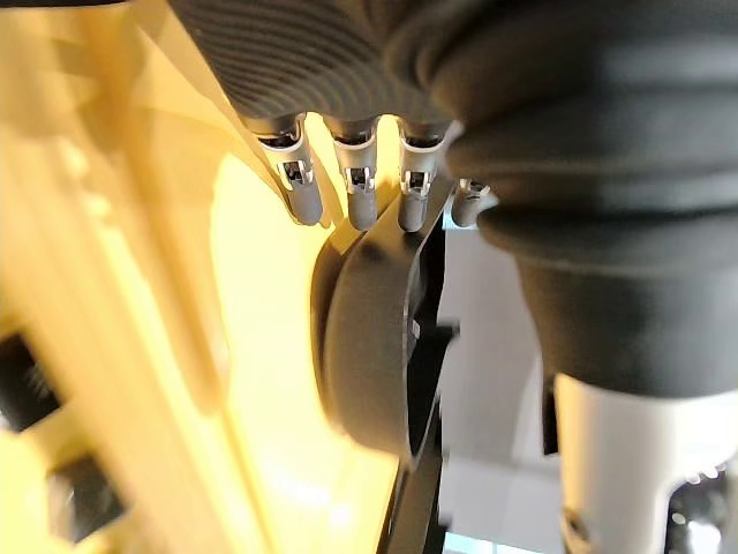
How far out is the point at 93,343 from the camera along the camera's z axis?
0.277 ft

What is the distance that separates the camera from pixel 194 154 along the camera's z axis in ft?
0.316

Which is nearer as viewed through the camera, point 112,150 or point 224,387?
point 112,150

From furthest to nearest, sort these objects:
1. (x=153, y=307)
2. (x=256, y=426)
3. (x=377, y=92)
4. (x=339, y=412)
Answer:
1. (x=339, y=412)
2. (x=256, y=426)
3. (x=153, y=307)
4. (x=377, y=92)

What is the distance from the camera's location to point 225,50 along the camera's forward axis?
5.9 cm

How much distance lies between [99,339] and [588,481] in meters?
0.124

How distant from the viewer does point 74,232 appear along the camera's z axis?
0.252ft

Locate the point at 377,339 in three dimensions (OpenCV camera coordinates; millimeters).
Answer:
(-1, 26, 169)

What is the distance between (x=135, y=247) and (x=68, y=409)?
4.4cm

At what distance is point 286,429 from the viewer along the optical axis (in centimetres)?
15.4

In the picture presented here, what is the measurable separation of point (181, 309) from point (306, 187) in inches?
2.23

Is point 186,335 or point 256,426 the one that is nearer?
point 186,335

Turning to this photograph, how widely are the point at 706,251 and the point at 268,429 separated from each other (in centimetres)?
14.5

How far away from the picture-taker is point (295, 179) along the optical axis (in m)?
0.119

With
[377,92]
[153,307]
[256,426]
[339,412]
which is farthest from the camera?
[339,412]

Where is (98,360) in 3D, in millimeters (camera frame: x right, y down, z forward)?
(-70, 18, 86)

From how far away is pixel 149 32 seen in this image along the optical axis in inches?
3.20

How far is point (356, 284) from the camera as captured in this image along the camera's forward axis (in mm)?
161

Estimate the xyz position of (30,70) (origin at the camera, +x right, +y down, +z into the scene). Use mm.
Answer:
(-68, -42, 66)

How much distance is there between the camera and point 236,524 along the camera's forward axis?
0.422 ft

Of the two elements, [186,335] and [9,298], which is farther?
[186,335]

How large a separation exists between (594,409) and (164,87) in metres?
0.116

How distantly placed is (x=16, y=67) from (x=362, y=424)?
0.180m
